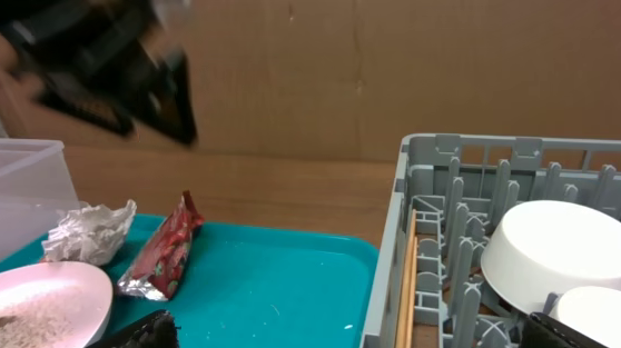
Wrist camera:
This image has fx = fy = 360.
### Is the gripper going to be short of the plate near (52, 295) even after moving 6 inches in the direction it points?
yes

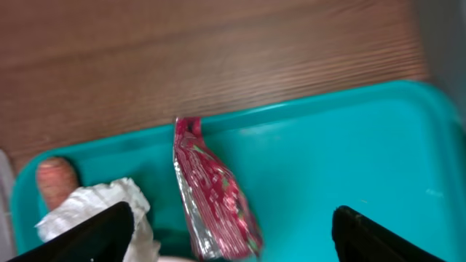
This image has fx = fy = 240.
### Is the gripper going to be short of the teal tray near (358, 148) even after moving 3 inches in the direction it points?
yes

